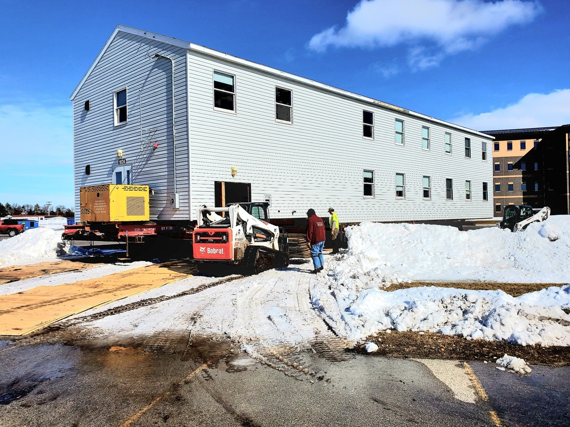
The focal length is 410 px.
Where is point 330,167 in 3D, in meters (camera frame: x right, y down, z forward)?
(2.22, -2.25, 19.78)

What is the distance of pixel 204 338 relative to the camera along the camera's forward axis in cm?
591

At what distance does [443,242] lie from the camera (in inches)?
542

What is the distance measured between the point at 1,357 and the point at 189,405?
3.08 m

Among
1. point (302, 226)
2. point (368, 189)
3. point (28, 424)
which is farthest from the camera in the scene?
point (368, 189)

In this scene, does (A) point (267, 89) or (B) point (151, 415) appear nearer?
(B) point (151, 415)

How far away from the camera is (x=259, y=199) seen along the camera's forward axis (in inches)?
650

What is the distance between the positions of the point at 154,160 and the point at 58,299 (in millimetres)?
8020

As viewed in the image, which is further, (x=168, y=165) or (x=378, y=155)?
(x=378, y=155)

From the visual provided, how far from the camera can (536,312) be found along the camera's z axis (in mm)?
5973

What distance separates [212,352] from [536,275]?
29.8 feet

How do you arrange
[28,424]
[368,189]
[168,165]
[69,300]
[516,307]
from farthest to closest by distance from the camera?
[368,189] → [168,165] → [69,300] → [516,307] → [28,424]

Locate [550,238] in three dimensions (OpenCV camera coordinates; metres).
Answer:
(8.81, 0.84, 13.55)

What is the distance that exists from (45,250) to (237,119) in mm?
9299

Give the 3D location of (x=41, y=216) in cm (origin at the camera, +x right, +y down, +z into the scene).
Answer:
(-2642, 34, 4447)

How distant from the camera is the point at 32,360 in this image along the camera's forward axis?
16.9 feet

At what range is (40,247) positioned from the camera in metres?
16.3

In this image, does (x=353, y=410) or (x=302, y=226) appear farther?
(x=302, y=226)

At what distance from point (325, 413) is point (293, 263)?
34.1 ft

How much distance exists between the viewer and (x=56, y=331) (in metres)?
6.41

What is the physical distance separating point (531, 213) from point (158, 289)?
20.9 m

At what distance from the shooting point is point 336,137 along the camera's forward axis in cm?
2006

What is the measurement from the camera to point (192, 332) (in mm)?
6195
